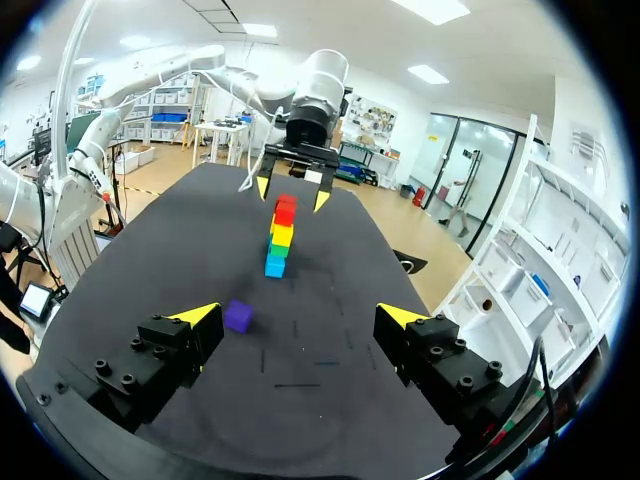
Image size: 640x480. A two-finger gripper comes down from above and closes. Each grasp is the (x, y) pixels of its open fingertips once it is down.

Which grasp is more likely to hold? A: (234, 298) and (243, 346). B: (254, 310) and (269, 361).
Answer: A

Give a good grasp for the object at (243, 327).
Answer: [[222, 313], [257, 327]]

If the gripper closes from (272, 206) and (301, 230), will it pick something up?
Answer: Yes

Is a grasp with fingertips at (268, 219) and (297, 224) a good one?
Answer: Yes

